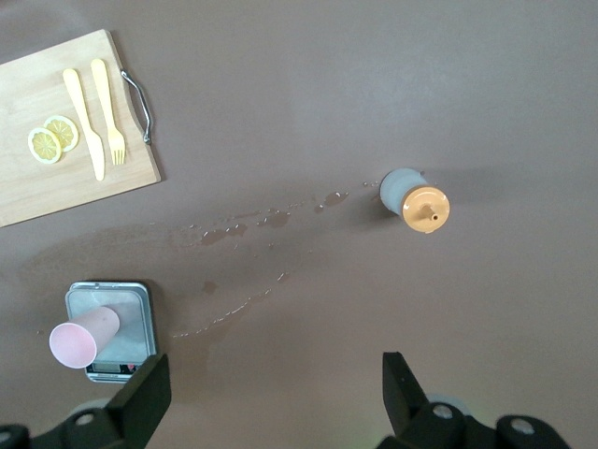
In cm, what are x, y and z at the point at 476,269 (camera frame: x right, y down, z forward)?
(28.5, 7.2, 58.7)

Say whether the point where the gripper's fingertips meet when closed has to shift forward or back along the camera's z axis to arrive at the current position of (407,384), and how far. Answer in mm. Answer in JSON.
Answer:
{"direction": "back", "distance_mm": 43}

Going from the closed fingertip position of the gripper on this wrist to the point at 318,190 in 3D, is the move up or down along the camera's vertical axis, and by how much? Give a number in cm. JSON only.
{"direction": "up", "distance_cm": 11.7}

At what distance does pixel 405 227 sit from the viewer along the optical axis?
58.2 centimetres

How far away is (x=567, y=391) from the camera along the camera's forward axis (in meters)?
0.620

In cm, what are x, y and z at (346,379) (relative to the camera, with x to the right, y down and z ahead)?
(8.2, 28.0, 65.8)

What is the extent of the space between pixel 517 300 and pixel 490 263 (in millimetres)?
81

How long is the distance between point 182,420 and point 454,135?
72.6cm

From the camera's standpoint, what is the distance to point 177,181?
1.980ft

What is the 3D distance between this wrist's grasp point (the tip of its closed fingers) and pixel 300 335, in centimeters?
50.2

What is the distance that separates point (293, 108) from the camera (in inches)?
21.93

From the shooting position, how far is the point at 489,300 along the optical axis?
597 millimetres

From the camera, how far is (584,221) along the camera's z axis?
1.811 ft

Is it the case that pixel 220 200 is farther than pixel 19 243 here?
No

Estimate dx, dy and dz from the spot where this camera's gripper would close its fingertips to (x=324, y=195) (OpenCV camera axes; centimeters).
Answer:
(4.8, -11.0, 42.0)

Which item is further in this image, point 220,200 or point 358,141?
point 220,200

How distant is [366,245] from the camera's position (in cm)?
59.5

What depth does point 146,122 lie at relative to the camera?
22.75 inches

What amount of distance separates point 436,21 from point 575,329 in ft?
1.762

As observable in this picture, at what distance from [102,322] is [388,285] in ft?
1.557

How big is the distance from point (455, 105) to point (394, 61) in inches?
4.37

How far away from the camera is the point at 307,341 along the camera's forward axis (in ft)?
2.126

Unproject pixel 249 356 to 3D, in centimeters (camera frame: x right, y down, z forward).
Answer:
(-9.7, 24.2, 66.8)

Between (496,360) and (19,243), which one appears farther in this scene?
(19,243)

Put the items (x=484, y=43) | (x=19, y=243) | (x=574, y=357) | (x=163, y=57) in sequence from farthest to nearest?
(x=19, y=243) → (x=574, y=357) → (x=163, y=57) → (x=484, y=43)

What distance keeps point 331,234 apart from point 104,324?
398 mm

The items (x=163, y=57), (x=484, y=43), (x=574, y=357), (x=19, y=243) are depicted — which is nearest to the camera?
(x=484, y=43)
